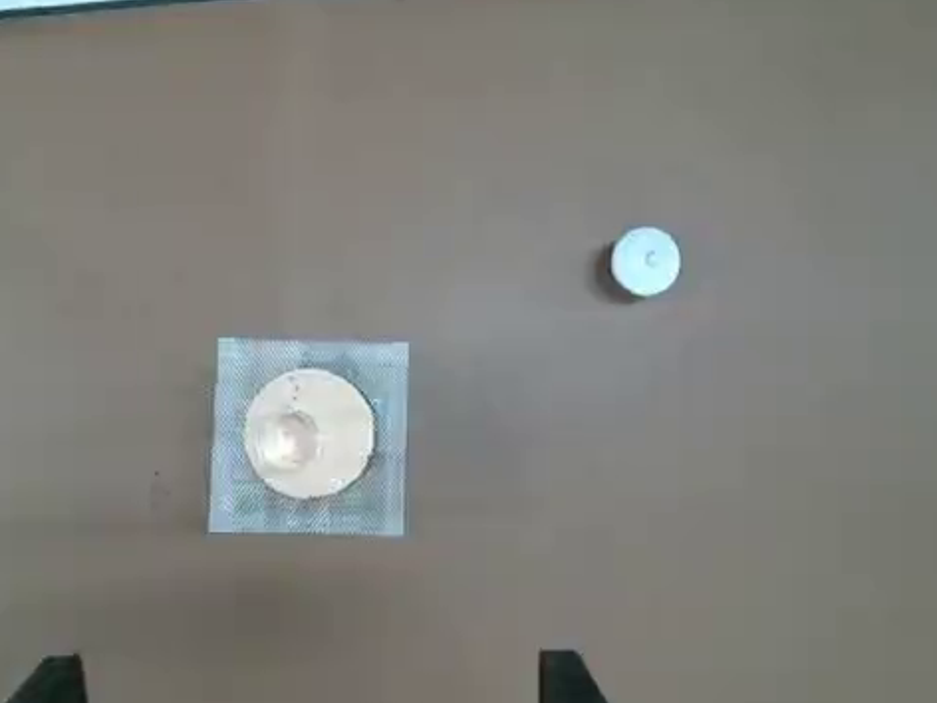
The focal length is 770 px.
Straight-line range from the fingertips to the pale round disc near column 308, row 423: 33.6 cm.
